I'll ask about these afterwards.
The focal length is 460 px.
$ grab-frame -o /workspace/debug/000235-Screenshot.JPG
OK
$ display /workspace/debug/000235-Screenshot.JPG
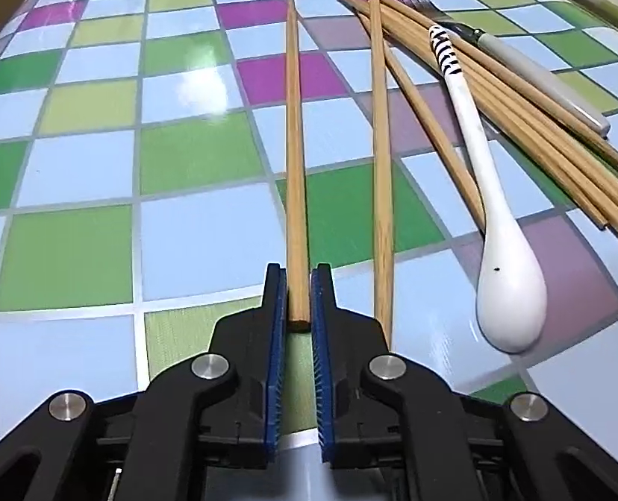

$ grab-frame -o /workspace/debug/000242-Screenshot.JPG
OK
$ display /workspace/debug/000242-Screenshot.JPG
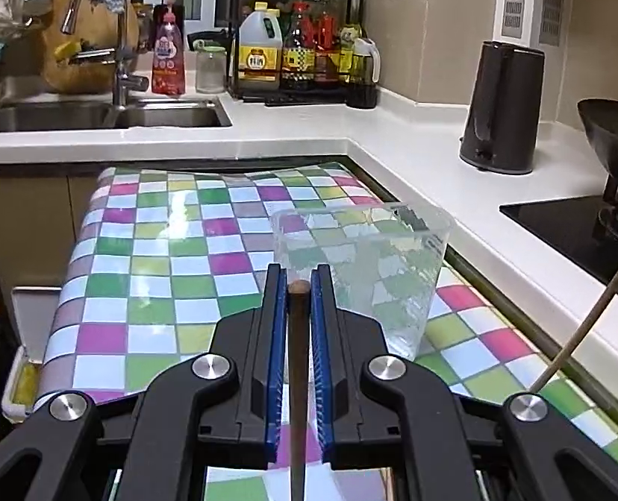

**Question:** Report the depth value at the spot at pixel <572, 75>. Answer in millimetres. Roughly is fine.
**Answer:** 983

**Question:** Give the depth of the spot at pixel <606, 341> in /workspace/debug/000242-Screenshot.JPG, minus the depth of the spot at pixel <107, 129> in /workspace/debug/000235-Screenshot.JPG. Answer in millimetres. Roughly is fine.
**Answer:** 196

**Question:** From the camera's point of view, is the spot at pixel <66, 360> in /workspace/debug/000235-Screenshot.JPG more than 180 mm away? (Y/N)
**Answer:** N.

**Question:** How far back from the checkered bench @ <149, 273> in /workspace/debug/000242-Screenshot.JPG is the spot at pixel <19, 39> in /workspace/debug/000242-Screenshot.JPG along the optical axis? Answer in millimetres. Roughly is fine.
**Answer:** 510

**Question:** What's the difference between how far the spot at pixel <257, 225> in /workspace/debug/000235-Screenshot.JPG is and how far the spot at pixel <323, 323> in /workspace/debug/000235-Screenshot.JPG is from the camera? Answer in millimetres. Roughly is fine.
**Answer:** 50

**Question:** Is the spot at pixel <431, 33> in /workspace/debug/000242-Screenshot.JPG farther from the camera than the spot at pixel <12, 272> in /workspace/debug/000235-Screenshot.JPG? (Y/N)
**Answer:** Y.

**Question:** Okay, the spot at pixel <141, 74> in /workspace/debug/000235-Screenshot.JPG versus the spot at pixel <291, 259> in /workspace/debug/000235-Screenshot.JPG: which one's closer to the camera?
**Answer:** spot at pixel <291, 259> in /workspace/debug/000235-Screenshot.JPG

